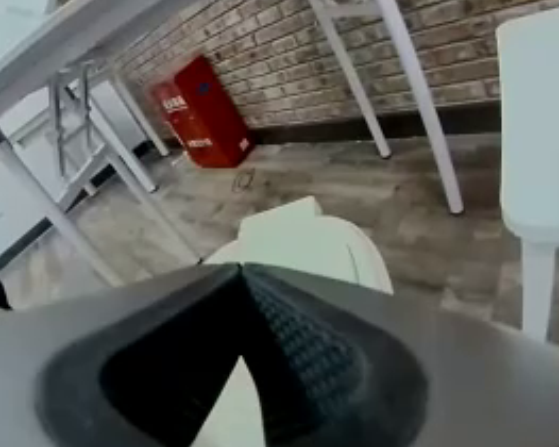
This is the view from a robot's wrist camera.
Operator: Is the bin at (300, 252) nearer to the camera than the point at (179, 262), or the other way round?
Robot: bin at (300, 252)
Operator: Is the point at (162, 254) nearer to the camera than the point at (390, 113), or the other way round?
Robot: point at (390, 113)
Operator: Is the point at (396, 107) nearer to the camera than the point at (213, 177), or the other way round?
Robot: point at (396, 107)
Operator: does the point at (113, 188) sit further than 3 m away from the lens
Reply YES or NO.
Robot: NO
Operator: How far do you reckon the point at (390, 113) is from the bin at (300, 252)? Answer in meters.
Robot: 0.83
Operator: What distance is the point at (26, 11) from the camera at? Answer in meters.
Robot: 1.63
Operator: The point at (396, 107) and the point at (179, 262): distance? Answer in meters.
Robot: 0.92
